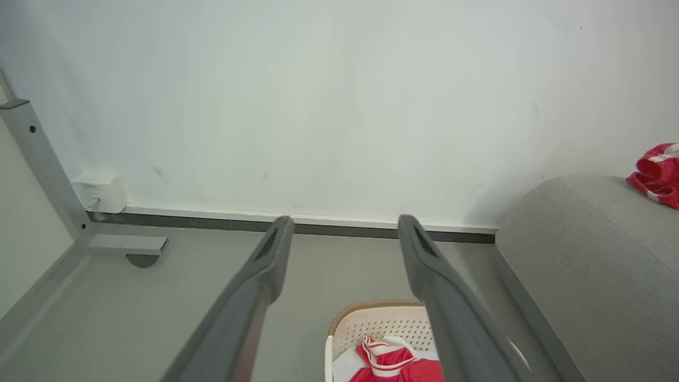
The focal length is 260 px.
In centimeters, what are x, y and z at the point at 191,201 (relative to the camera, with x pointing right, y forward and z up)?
(-39.8, 68.7, 0.3)

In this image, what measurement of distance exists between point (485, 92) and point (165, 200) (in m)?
0.834

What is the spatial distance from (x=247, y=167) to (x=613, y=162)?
1002 mm

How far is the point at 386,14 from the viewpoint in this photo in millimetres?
475

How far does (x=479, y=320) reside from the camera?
0.061m

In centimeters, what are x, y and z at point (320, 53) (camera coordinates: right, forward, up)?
(-3.9, 50.7, 29.7)

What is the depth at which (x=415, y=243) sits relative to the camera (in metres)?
0.088

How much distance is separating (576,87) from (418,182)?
0.415 m

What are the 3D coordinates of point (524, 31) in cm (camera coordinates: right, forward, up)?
(37.3, 50.1, 34.7)

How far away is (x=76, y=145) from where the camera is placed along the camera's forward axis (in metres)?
0.576

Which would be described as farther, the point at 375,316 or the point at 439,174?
the point at 439,174

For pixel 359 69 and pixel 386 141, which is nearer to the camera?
pixel 359 69

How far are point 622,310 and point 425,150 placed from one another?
0.463 m

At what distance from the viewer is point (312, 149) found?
2.053 ft

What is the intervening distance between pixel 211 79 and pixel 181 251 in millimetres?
433

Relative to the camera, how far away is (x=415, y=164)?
2.187 ft

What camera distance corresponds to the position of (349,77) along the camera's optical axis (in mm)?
536

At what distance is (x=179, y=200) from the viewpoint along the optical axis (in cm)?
68.2

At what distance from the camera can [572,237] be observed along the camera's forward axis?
0.478m

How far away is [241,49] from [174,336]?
0.576 metres

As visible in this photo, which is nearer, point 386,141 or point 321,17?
point 321,17
